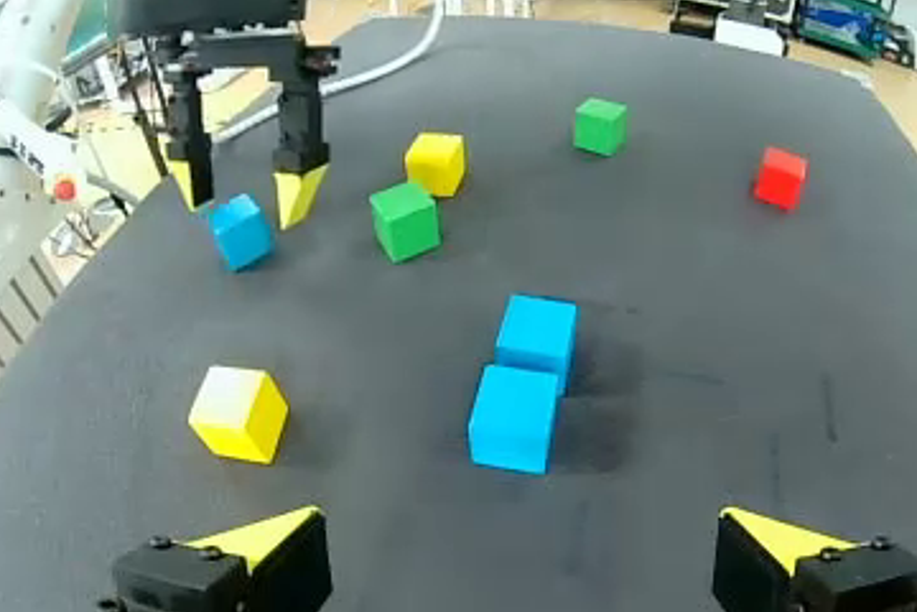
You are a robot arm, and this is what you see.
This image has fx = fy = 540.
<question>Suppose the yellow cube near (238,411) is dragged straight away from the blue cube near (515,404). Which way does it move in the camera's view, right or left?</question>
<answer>left</answer>
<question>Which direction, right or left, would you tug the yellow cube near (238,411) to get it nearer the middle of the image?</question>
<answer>right</answer>
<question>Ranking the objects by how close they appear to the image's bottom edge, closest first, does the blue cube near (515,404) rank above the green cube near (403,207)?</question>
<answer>yes</answer>
